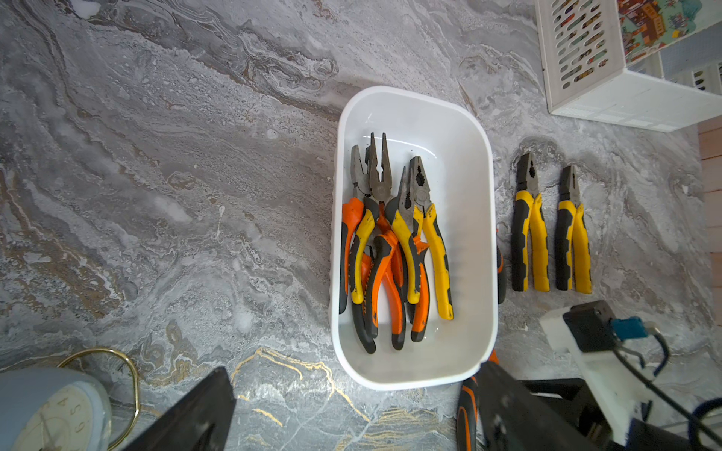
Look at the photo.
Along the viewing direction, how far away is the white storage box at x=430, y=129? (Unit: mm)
275 millimetres
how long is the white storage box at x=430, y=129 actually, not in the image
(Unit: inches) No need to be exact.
10 inches
